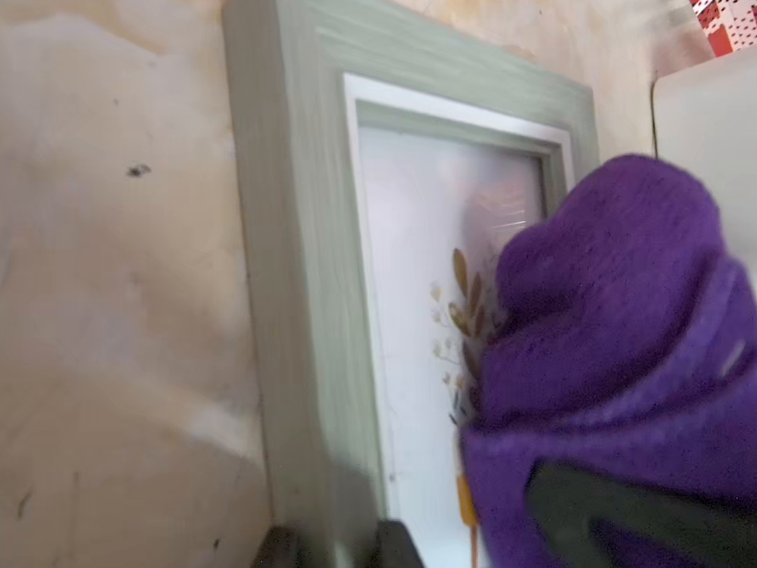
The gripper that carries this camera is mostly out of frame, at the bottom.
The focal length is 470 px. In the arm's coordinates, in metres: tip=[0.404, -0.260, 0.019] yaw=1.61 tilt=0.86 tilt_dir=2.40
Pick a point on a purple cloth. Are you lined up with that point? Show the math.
Purple cloth: pixel (627, 379)
Where the gripper would land if lowered straight down: (327, 546)
Gap right in the image ≈ 0.061 m
Gap up in the image ≈ 0.031 m
Image right, in the arm's axes = (cos(yaw), sin(yaw)) = (cos(1.61), sin(1.61)) = (-0.039, 0.999)
Image up, in the arm's axes = (-sin(yaw), cos(yaw)) = (-0.999, -0.039)
Move = gap right × image right + gap up × image up = 0.061 × (-0.039, 0.999) + 0.031 × (-0.999, -0.039) = (-0.033, 0.060) m
Target = tip + move = (0.404, -0.260) + (-0.033, 0.060) = (0.371, -0.200) m
Distance to move = √((-0.033)² + 0.060²) = 0.068 m
Lined up (within 0.02 m)? 0.068 ≥ 0.02, so no
